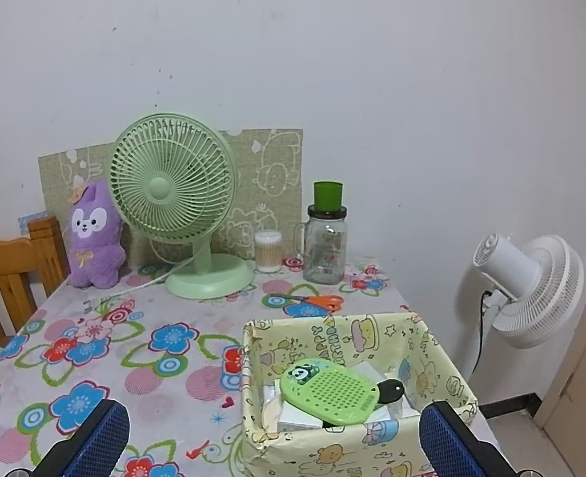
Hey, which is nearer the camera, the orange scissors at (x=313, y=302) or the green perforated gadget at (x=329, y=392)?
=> The green perforated gadget.
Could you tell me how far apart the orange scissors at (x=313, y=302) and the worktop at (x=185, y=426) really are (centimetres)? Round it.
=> Close to 32 centimetres.
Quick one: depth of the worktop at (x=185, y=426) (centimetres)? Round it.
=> I'd estimate 33 centimetres.
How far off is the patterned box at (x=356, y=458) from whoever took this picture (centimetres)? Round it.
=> It's about 23 centimetres away.
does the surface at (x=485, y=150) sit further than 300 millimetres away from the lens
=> Yes
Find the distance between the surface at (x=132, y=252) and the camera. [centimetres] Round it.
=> Close to 74 centimetres.
